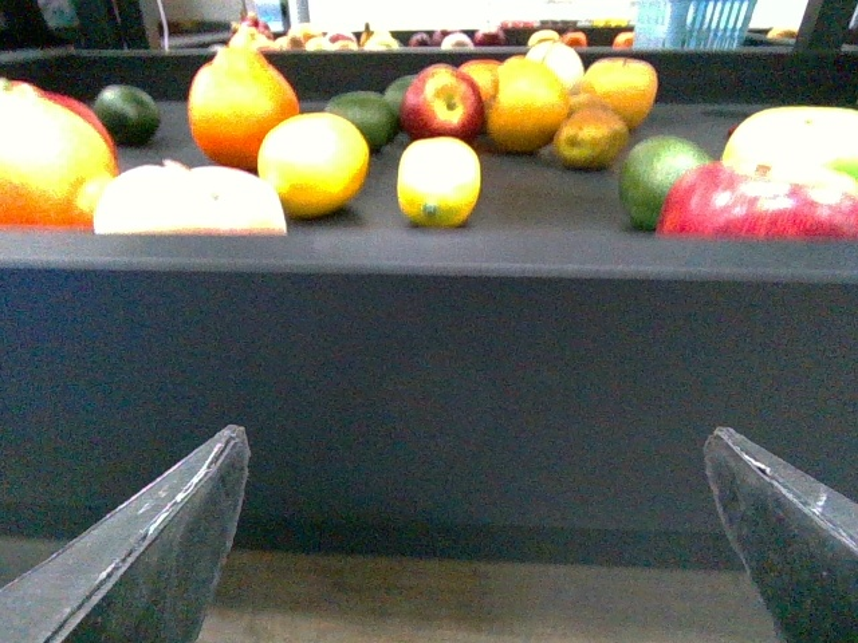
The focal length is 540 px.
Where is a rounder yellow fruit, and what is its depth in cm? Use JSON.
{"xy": [311, 164], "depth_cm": 35.8}
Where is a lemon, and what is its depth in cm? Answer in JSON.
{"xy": [439, 181], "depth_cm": 34.8}
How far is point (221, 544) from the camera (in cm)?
8.9
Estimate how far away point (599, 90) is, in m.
0.564
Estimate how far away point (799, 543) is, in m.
0.078
